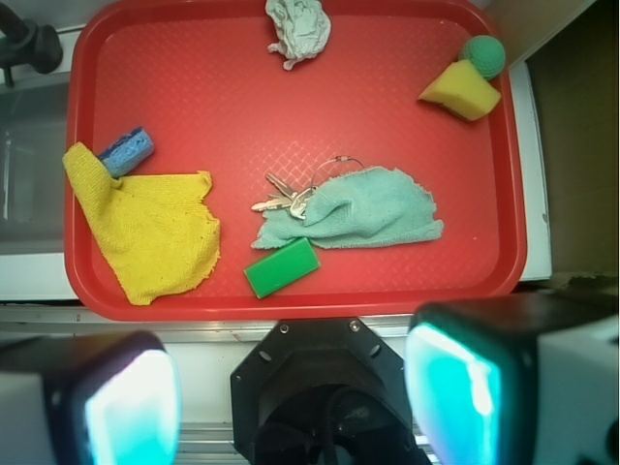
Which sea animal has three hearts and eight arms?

An octopus

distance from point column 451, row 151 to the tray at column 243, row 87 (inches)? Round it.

The estimated distance from the tray at column 243, row 87 to point column 451, row 151 is 8 in.

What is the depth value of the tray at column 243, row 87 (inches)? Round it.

The range from the camera to the tray at column 243, row 87 is 12 in.

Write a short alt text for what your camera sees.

A red tray seen from above, holding cloths, keys, a green block and other small items.

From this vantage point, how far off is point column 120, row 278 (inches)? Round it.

From the look of it, point column 120, row 278 is 11 in from the camera.

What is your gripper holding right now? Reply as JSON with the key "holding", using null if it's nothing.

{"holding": null}

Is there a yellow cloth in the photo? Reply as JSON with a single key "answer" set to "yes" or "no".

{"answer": "yes"}

